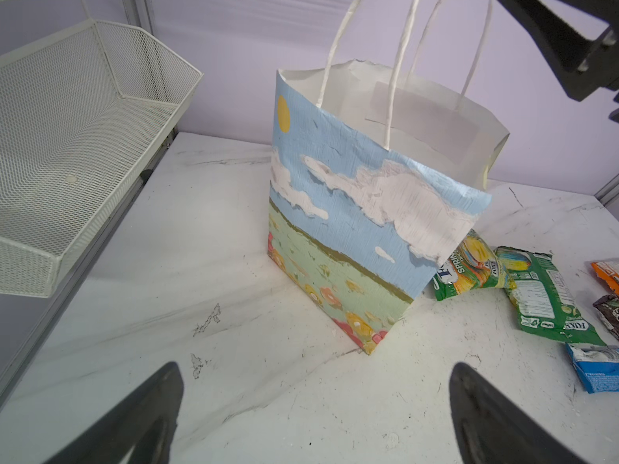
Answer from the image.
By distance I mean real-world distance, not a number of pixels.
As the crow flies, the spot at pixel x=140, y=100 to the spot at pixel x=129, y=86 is 2.2 cm.
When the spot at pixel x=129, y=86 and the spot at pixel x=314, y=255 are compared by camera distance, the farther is the spot at pixel x=129, y=86.
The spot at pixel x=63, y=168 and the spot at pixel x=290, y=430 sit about 38.6 cm from each other.
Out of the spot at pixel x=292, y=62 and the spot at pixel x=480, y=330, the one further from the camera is the spot at pixel x=292, y=62.
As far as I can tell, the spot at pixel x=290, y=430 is 30.0 cm from the camera.
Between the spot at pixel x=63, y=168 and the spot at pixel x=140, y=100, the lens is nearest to the spot at pixel x=63, y=168.
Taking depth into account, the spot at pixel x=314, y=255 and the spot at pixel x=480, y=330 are 29.5 cm apart.
